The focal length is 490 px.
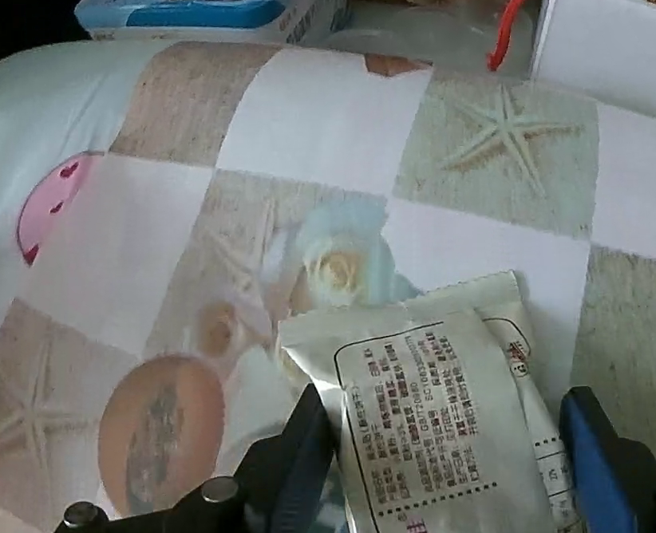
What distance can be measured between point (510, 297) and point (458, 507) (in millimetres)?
57

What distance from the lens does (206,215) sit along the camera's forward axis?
0.496 feet

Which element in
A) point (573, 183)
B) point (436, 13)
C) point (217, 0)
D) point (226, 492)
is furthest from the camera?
point (436, 13)

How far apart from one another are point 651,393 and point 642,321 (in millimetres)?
21

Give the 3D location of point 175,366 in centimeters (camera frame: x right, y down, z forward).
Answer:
(-4.5, 2.8, 13.5)

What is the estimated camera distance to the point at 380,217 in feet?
0.455

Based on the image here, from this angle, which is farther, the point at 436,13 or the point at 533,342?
the point at 436,13

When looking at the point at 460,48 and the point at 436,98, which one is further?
the point at 460,48

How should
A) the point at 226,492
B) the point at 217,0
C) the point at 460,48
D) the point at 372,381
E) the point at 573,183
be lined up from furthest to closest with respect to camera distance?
the point at 460,48, the point at 217,0, the point at 573,183, the point at 372,381, the point at 226,492

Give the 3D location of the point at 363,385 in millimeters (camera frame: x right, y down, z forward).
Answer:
(7, 24, 97)

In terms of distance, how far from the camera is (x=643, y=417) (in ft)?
0.350

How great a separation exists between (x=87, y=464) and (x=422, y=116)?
149 millimetres

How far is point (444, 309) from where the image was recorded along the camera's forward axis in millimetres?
113

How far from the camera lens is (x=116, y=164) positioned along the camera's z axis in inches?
6.57

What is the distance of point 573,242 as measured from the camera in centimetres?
12.6

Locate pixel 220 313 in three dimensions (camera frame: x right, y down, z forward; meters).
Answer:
(-0.031, 0.013, 0.139)

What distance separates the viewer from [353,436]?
9.4 cm

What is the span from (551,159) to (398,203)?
50mm

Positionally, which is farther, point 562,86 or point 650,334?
point 562,86

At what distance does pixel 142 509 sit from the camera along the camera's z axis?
0.119m

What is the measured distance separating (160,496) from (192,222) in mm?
82

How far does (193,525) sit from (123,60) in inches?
8.00

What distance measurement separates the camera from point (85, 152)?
0.175 meters
